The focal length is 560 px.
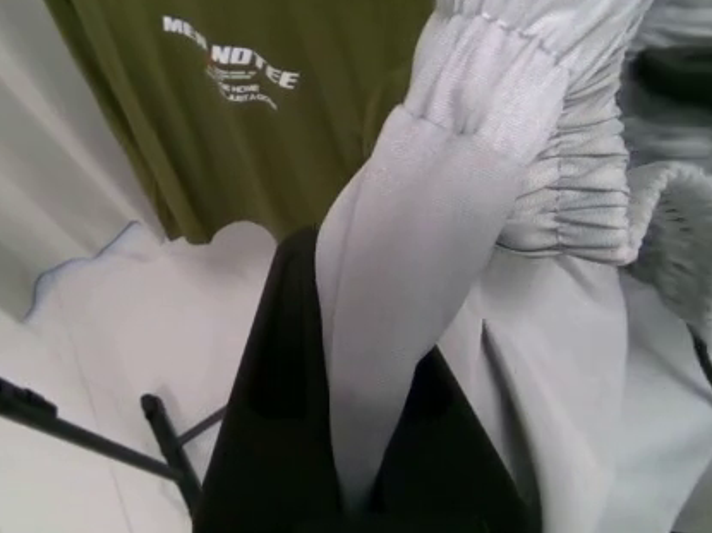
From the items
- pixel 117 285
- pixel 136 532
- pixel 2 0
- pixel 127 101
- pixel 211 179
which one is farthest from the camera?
pixel 117 285

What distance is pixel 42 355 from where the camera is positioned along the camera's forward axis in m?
1.291

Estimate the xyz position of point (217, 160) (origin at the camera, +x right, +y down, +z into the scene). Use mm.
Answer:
(-161, -122, 625)

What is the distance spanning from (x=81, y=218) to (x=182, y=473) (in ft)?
2.181

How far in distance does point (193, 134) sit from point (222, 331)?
2.469 ft

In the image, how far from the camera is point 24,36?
0.902m

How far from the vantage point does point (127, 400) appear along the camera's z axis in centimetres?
120.7

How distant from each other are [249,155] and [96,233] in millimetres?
940

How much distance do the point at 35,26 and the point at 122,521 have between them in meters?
0.966

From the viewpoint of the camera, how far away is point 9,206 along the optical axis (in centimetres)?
116.2

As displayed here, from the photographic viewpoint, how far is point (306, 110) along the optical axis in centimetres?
52.0

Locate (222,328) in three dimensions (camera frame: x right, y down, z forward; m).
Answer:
(-0.313, 0.144, 1.270)

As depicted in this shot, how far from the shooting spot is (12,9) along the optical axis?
2.828 feet

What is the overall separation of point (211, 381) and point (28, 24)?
791mm

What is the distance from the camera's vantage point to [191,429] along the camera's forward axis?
114.8 centimetres

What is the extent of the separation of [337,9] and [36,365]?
123.2 centimetres

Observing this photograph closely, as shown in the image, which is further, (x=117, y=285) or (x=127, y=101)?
(x=117, y=285)

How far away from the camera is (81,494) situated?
110.9 centimetres

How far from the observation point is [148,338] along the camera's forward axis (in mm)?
1279

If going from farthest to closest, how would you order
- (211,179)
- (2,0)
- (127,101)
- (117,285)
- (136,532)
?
1. (117,285)
2. (136,532)
3. (2,0)
4. (211,179)
5. (127,101)

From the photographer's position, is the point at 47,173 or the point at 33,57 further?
the point at 47,173

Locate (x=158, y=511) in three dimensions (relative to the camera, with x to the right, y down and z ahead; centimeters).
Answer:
(-39.6, 49.5, 107.6)

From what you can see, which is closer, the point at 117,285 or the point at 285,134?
the point at 285,134
